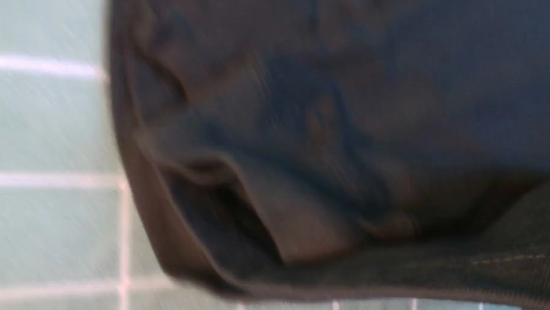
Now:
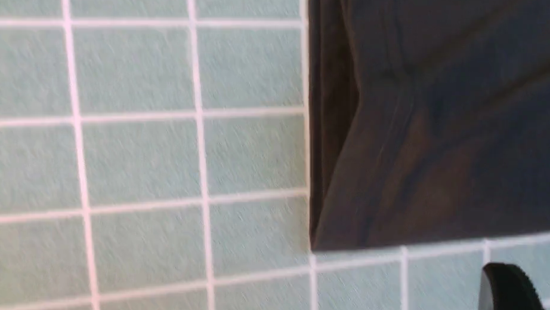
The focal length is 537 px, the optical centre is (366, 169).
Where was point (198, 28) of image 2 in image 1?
out of view
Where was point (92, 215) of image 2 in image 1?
out of view
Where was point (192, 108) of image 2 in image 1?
out of view
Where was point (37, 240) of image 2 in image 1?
out of view
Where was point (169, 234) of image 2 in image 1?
out of view
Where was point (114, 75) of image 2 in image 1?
out of view
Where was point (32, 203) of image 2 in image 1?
out of view
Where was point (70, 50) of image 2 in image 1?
out of view
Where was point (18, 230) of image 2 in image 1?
out of view
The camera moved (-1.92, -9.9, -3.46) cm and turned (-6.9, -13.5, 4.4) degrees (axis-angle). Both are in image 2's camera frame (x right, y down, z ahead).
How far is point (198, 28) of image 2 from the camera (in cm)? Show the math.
In image 1: out of view, so can't triangulate
Depth by eye ≈ 22.9 cm
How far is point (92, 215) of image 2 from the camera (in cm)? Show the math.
In image 1: out of view, so can't triangulate
Depth by eye ≈ 22.7 cm
